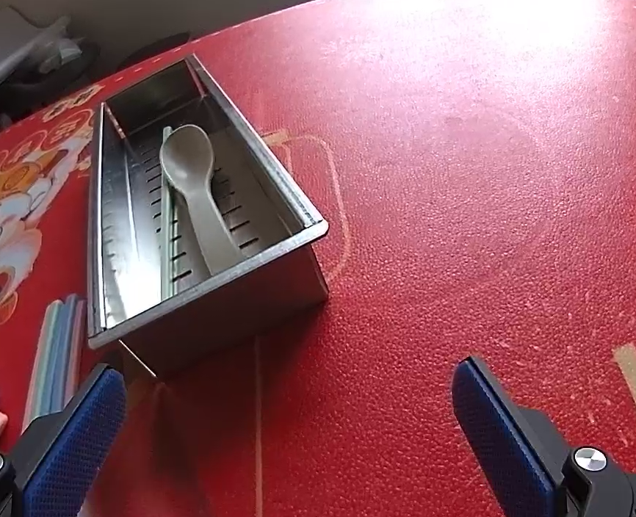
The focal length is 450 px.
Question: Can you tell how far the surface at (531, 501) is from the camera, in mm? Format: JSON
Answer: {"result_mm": 70}

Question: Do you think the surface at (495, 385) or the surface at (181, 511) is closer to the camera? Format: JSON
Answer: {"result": "surface at (495, 385)"}

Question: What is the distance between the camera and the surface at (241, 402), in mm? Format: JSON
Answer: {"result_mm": 166}

